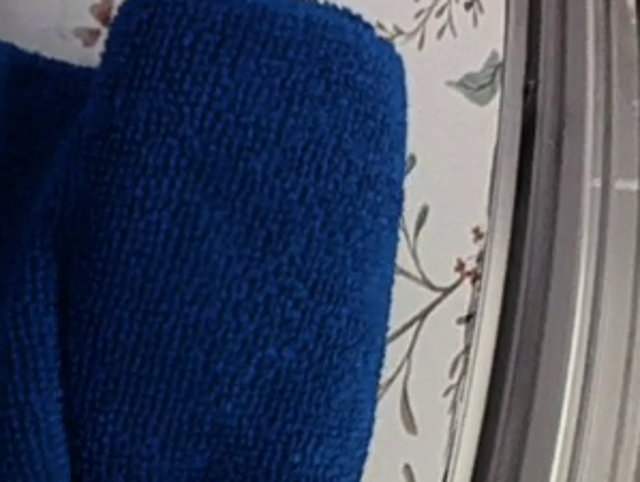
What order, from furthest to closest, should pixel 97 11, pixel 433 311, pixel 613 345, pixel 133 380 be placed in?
pixel 613 345 > pixel 433 311 > pixel 97 11 > pixel 133 380

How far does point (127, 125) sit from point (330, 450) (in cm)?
4.1

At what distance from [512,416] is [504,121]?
0.263 feet

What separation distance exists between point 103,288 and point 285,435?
0.03 metres

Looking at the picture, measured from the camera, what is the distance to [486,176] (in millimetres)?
175

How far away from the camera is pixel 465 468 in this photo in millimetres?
160

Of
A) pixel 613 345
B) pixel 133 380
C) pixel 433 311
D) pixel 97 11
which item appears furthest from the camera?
pixel 613 345

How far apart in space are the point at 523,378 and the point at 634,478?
6.8 centimetres

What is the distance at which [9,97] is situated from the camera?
0.277 feet

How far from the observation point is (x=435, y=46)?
167 mm

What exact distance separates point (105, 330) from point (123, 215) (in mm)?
12

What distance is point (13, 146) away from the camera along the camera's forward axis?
8.4 cm

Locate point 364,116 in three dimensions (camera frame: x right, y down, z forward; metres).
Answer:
(0.005, -0.014, 0.081)

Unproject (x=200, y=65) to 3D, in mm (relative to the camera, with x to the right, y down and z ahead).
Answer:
(-12, -19, 75)

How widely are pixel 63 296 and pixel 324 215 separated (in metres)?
0.03

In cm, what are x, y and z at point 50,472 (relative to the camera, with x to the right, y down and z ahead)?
(-3.0, 2.6, 7.5)

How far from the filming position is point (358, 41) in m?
0.08

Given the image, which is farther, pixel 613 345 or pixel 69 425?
pixel 613 345

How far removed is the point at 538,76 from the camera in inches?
8.48

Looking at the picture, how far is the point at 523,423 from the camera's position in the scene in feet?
0.64

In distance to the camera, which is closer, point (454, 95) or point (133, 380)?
point (133, 380)

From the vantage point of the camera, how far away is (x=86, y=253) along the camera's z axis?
75 mm
